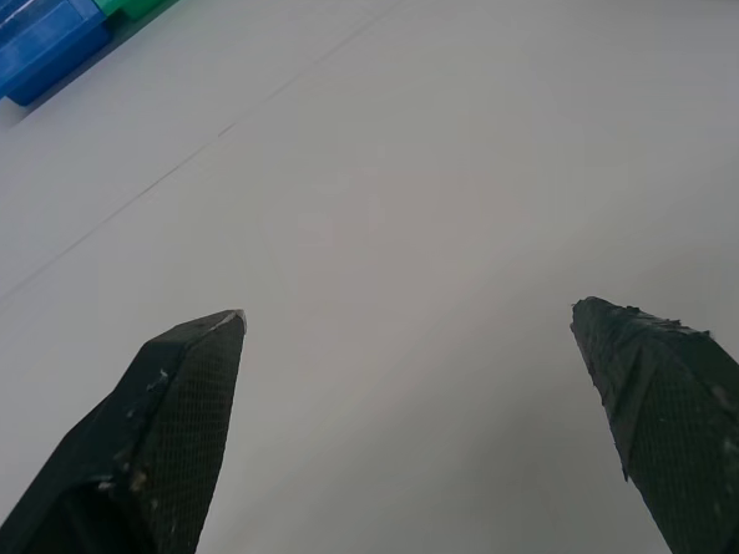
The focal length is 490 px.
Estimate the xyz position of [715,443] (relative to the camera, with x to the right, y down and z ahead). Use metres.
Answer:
(0.044, 0.021, 0.061)

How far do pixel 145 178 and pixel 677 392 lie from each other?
1.045 ft

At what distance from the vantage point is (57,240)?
31.7 cm

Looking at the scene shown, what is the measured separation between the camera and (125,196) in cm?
31.4

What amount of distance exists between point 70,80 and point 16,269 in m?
0.191

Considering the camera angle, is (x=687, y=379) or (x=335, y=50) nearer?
(x=687, y=379)

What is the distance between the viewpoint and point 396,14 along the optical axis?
0.300 metres

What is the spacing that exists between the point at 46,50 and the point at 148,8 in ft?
0.280

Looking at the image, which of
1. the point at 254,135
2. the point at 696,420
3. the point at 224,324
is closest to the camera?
the point at 696,420

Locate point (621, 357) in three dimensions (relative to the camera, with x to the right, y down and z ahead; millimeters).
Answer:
(43, 14, 83)

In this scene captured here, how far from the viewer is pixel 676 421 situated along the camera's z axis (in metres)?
0.068

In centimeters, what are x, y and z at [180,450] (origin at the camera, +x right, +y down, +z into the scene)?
(-2.6, 2.4, 6.8)

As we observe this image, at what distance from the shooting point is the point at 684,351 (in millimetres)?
69

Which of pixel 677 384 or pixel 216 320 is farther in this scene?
pixel 216 320

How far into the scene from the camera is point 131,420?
6.1cm

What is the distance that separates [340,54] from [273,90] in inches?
1.86

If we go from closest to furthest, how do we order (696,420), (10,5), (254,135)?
1. (696,420)
2. (254,135)
3. (10,5)

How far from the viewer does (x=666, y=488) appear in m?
0.072

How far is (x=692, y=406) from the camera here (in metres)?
0.065

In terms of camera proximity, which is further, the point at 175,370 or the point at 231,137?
the point at 231,137

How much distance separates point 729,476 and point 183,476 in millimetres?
71

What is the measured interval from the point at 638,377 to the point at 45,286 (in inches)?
12.95

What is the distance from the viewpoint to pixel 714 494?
62 mm
